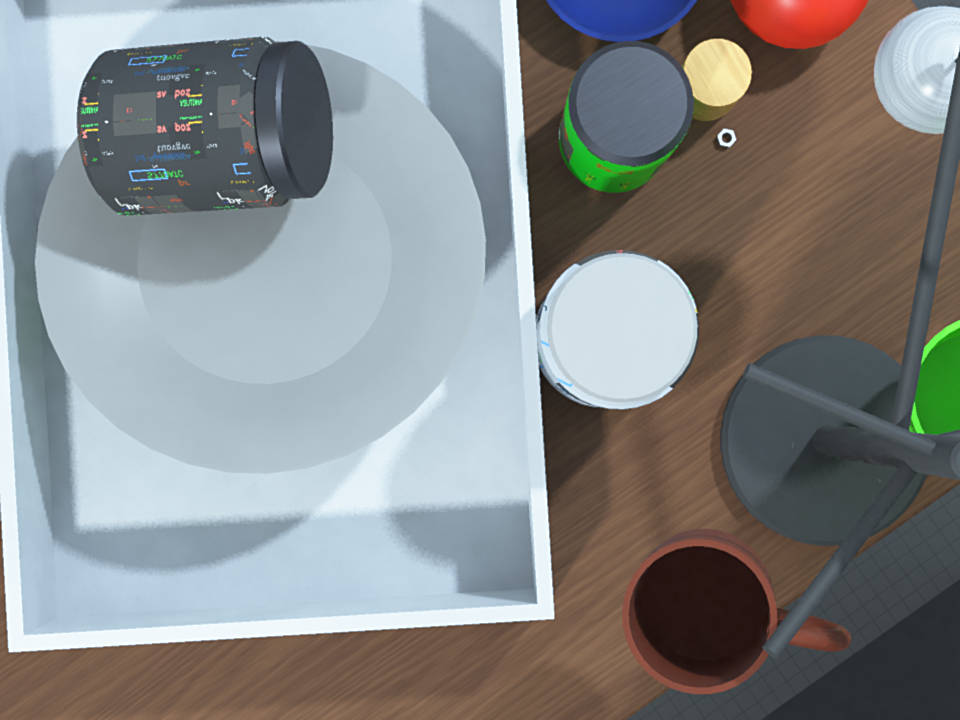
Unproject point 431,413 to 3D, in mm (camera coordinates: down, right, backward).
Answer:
(32, -29, -965)

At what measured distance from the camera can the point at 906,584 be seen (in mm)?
1910

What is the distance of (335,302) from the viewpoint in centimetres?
91.0

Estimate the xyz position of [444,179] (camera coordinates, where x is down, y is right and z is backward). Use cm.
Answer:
(-10.1, -2.0, -91.3)

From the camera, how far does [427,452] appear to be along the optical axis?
96.5 centimetres

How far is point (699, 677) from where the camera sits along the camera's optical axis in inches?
30.35

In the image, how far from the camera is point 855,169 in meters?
0.970

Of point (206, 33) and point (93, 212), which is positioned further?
point (206, 33)

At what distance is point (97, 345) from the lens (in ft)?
2.926

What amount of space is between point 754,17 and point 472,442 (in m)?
0.295

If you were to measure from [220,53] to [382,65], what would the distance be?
0.159m

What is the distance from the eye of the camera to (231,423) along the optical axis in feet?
2.909

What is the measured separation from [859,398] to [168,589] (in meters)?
0.423

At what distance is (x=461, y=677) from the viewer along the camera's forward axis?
3.165ft

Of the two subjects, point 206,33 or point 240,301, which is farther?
point 206,33

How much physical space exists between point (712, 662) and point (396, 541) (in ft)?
0.733
